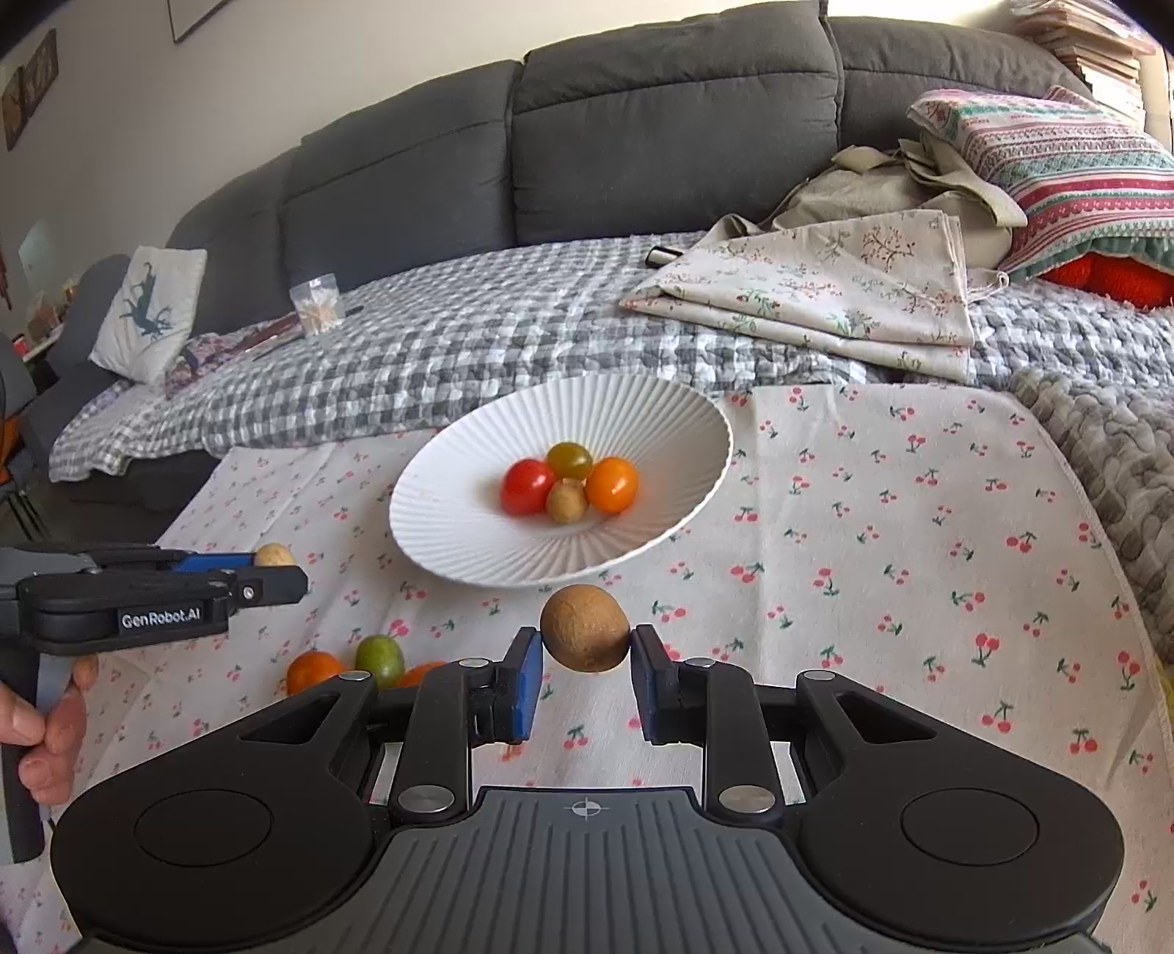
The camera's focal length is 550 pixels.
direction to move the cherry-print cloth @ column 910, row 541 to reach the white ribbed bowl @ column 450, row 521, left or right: left
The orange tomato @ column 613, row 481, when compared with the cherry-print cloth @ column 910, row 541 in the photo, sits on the left.
